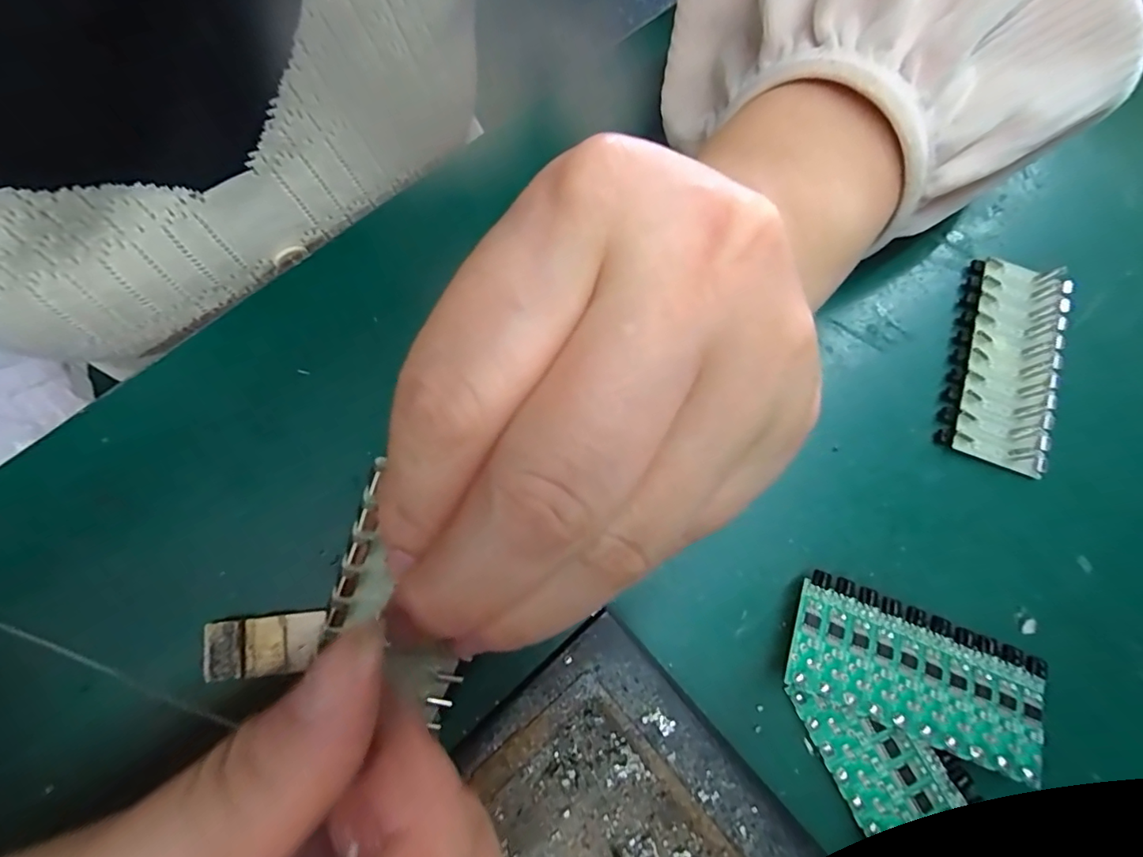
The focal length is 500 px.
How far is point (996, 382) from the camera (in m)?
0.180
